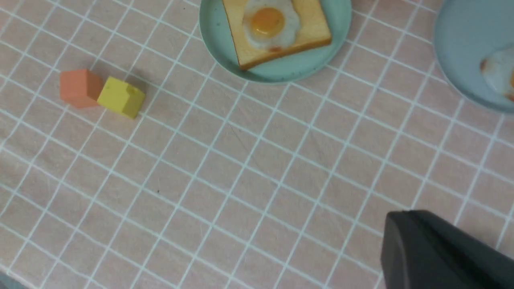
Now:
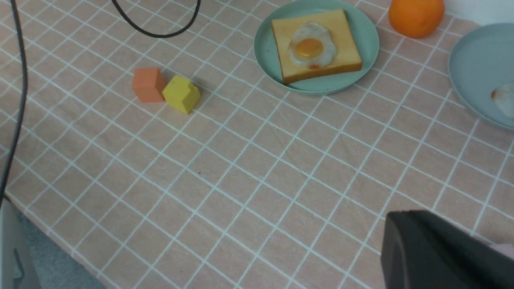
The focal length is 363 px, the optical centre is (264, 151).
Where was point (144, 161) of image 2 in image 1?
[95, 183]
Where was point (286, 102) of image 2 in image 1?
[246, 94]
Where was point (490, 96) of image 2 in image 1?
[478, 67]
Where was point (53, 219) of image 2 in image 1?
[9, 259]
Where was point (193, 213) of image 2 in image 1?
[158, 238]
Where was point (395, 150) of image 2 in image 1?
[371, 144]
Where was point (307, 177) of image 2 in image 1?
[277, 185]
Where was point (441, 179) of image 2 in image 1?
[421, 174]
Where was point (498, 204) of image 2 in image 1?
[480, 197]
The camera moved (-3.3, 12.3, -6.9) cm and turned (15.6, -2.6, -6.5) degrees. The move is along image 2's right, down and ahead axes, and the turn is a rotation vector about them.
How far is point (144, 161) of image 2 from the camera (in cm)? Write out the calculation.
In image 1: (95, 183)
Lens distortion: small
With the camera's turn undone = (95, 183) rotated by (-15.6, 2.6, 6.5) degrees = (98, 266)
Disparity in y = 266 - 161 = 105 px
Pixels from centre = 266 - 151 = 115 px
Depth = (focal length * move down - pixels from centre * move ahead) / disparity = (363 * 12.3 - 115 * (-6.9)) / 105 = (4464.9 - (-793.5)) / 105 = 5258.4 / 105 = 50.1 cm
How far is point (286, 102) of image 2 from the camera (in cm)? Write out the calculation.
In image 1: (246, 94)
Lens distortion: small
With the camera's turn undone = (246, 94) rotated by (-15.6, 2.6, 6.5) degrees = (264, 193)
Disparity in y = 193 - 102 = 91 px
Pixels from centre = 193 - 151 = 42 px
Depth = (focal length * move down - pixels from centre * move ahead) / disparity = (363 * 12.3 - 42 * (-6.9)) / 91 = (4464.9 - (-289.8)) / 91 = 4754.7 / 91 = 52.2 cm
